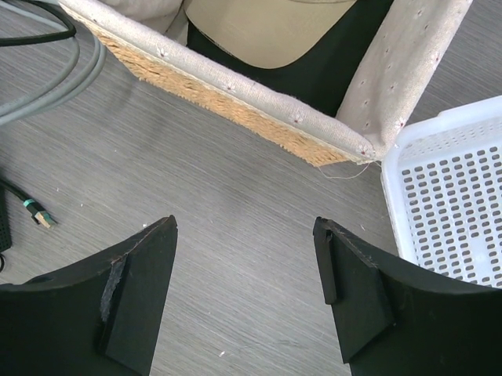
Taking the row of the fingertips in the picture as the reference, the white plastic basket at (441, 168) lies above it.
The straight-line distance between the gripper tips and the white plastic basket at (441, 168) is 12.7 inches.
